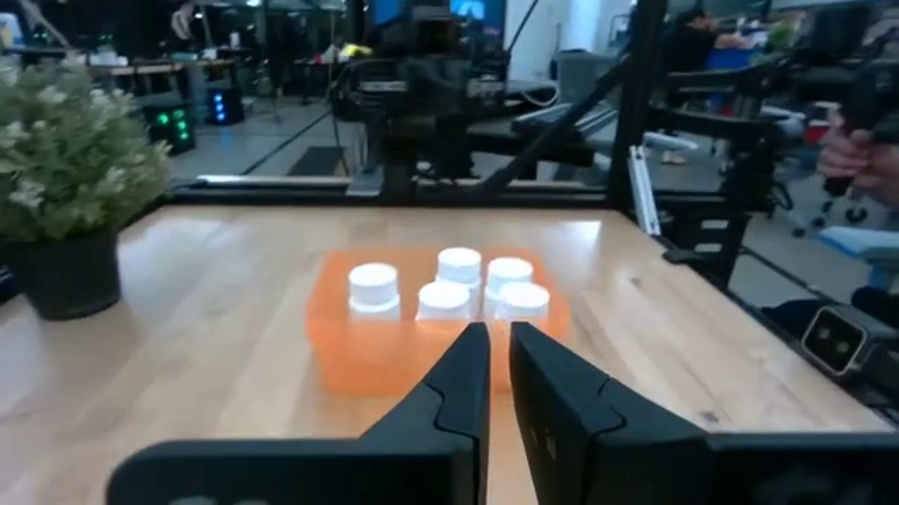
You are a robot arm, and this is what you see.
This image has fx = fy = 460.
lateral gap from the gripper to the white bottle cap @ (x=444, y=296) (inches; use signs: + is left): 0.7
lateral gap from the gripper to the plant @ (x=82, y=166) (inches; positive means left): 11.3
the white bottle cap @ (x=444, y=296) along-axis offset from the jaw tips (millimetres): 192
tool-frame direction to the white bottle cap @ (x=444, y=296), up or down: down
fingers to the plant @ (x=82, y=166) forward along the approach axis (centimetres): 24.0
